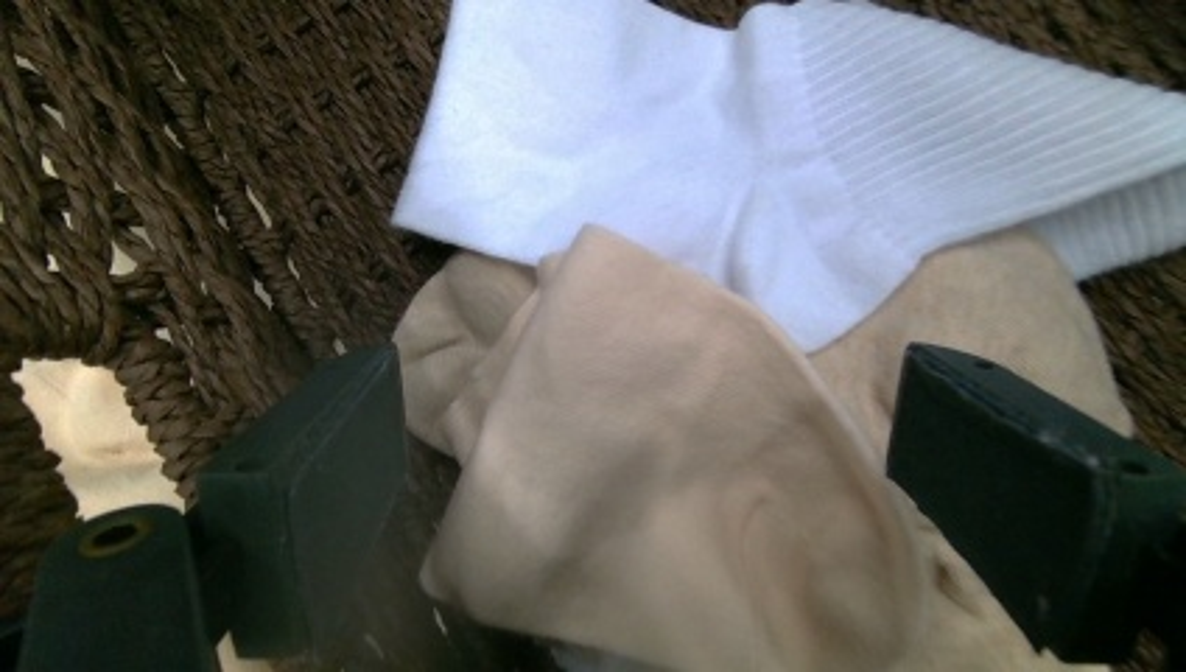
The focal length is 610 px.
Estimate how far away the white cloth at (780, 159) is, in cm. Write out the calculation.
Real size ≈ 17.7 cm
Edges: (443, 62), (1131, 260)
Size in the image = √((1131 - 443)² + (260 - 62)²) = 716 px
Depth = focal length · real size / size in the image = 610 · 17.7 / 716 = 15.1 cm
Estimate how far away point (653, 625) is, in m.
0.125
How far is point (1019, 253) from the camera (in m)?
0.132
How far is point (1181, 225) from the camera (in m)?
0.140
